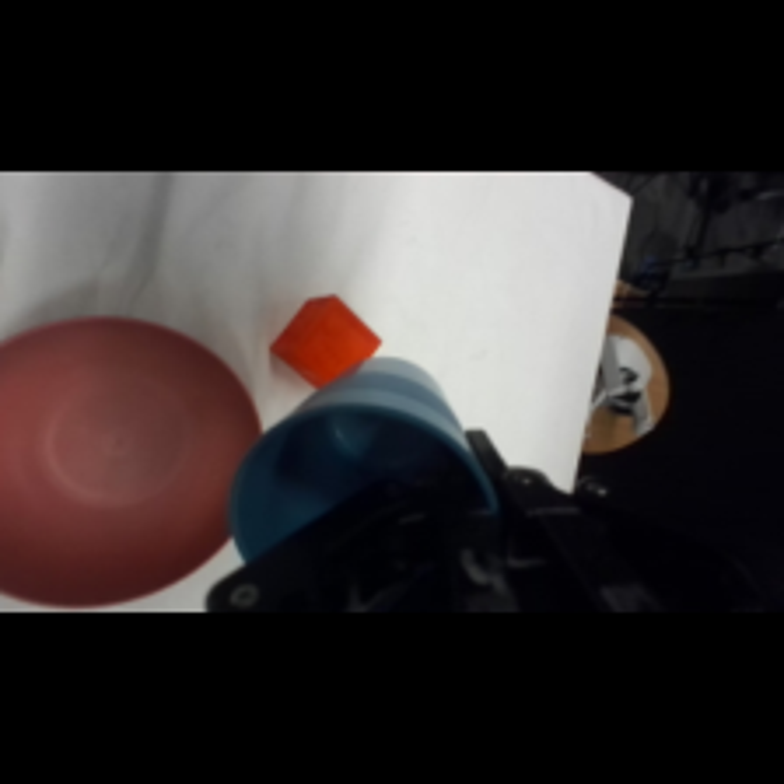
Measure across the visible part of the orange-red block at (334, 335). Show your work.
True span ≈ 5.9 cm
Endpoints: (299, 371), (353, 316)
Span in pixels = √((353 − 299)² + (371 − 316)²) = 77 px
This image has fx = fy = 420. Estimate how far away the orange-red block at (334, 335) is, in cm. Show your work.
Distance from the camera = focal length × true span / span in pixels = 420 × 5.9 / 77 = 32.2 cm
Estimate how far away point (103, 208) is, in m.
0.283
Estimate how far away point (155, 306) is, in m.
0.305
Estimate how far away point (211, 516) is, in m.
0.309
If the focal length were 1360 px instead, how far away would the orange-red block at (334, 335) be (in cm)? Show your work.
Distance from the camera = focal length × true span / span in pixels = 1360 × 5.9 / 77 = 104.2 cm
